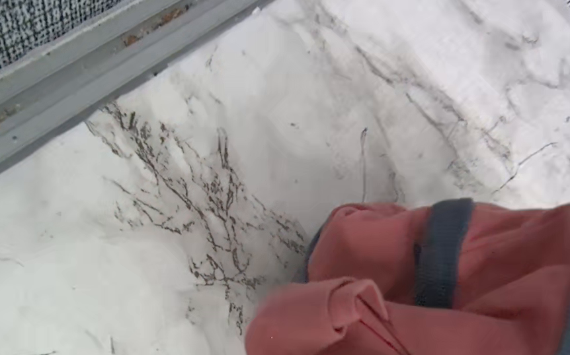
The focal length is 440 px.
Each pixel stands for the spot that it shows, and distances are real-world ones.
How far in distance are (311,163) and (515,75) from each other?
0.606 feet

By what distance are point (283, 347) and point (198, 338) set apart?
0.216ft

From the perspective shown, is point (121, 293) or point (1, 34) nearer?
point (121, 293)

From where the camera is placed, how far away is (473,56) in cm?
33.3

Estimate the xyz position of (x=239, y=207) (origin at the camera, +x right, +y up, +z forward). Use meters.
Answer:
(-0.023, -0.016, 0.225)

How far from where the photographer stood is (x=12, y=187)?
18.8 centimetres

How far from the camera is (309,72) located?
10.73 inches

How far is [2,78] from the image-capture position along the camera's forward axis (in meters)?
0.25

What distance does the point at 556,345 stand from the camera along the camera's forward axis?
0.13 meters

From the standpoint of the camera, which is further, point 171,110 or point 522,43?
point 522,43

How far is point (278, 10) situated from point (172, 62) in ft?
0.25

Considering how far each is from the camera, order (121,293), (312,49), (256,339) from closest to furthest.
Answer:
(256,339), (121,293), (312,49)

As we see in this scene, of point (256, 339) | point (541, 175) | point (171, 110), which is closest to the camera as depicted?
point (256, 339)

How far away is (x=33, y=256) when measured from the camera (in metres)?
0.18

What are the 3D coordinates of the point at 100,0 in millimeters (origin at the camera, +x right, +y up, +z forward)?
(-112, 97, 288)

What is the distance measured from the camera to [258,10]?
274 mm

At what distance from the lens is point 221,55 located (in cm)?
25.4

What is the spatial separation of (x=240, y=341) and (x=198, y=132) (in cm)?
10.0

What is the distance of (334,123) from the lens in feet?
0.88

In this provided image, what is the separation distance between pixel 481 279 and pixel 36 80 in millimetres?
248

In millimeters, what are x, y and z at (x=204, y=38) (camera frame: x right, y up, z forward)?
(-44, 67, 254)

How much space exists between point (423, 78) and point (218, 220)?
0.17 meters

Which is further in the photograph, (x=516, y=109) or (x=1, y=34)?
(x=516, y=109)
